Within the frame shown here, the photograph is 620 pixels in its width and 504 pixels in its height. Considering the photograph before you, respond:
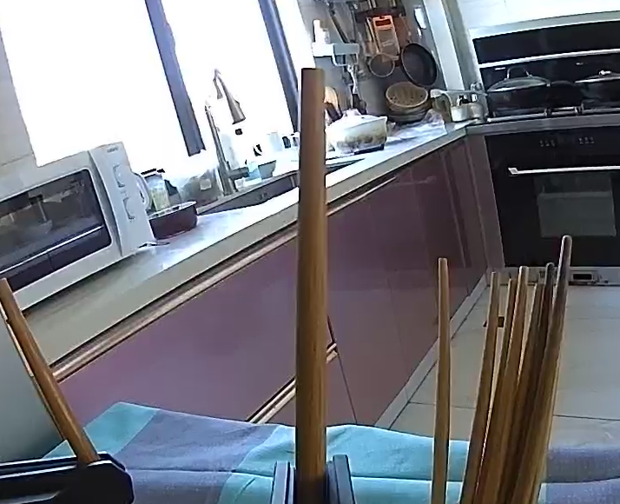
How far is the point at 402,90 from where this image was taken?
2685mm

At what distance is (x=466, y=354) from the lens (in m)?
1.98

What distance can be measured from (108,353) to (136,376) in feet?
0.24

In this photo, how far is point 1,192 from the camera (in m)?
0.84

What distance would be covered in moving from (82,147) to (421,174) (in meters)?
1.24

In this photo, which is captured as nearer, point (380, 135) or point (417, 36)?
point (380, 135)

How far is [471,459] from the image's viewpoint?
0.21m

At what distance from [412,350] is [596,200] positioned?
1.09m

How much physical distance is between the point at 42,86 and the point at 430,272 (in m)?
1.55

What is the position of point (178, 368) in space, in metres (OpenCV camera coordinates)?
(-0.238, 0.204, 0.924)

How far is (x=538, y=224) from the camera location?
2.30 metres

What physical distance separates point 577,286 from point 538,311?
7.705ft

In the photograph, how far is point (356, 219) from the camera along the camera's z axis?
5.348ft

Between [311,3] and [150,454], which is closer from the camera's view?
[150,454]

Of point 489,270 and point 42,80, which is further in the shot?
point 489,270

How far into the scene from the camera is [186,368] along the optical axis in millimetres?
937

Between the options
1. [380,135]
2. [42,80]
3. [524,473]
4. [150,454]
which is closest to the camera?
[524,473]

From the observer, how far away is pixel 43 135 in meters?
1.47

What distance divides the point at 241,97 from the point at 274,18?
0.48 m

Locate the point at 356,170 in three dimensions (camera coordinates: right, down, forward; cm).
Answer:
(14.0, -24.9, 161.2)

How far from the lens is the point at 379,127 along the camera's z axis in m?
2.22

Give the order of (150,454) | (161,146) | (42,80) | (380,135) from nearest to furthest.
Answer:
(150,454)
(42,80)
(161,146)
(380,135)

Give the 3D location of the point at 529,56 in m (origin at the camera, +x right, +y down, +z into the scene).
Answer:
(1.051, -0.989, 2.339)
